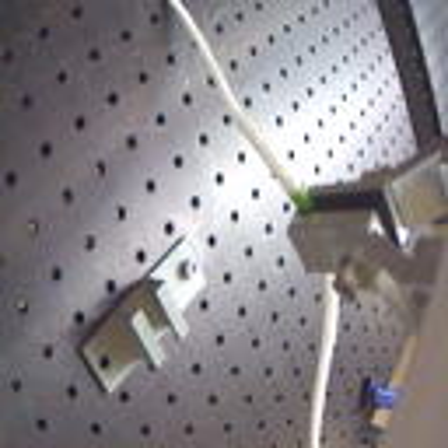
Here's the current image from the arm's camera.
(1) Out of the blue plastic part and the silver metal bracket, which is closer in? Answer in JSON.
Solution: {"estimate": "silver metal bracket"}
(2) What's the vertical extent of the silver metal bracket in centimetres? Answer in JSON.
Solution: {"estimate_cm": 2.9}
